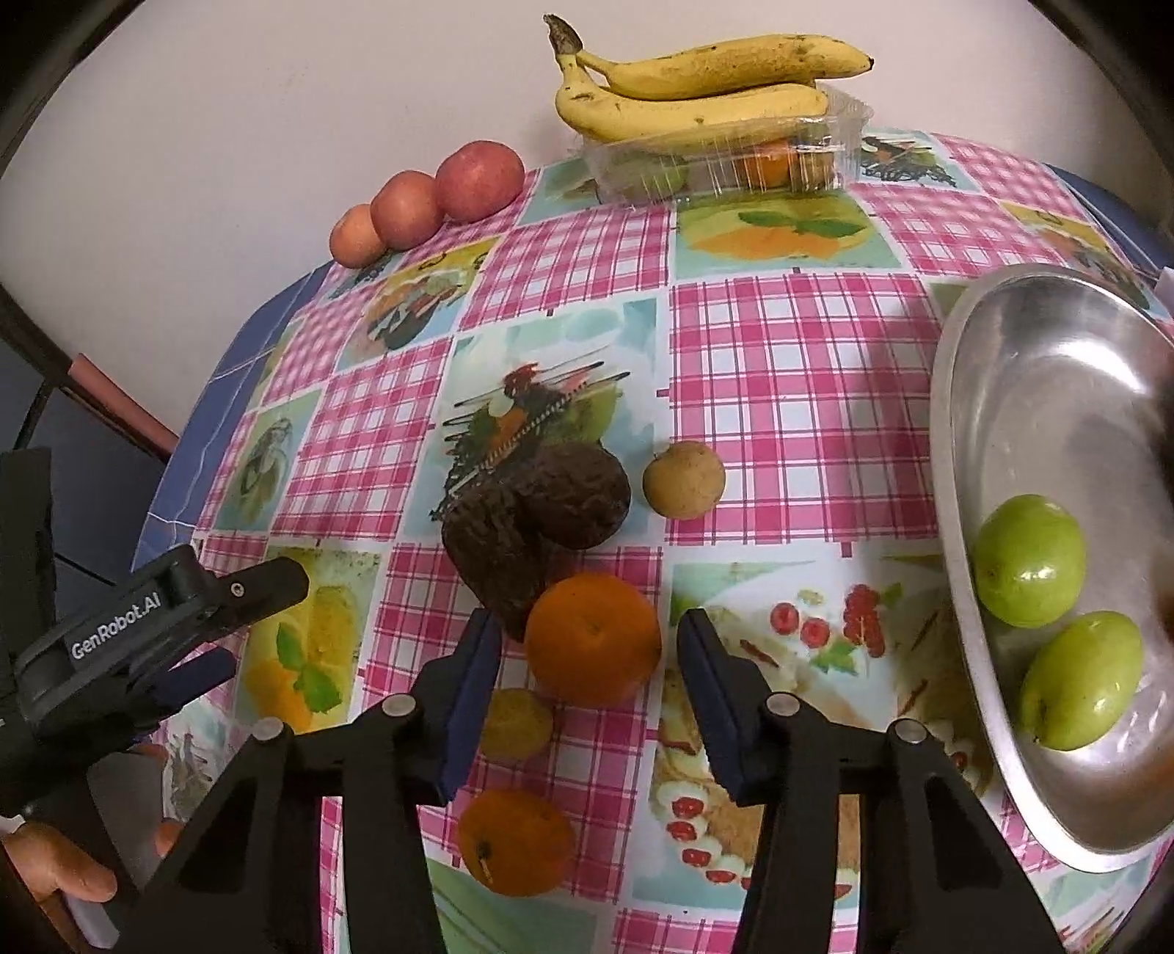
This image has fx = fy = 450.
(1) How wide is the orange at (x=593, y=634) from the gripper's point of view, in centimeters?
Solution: 4
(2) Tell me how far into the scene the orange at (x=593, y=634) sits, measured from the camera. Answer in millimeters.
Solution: 116
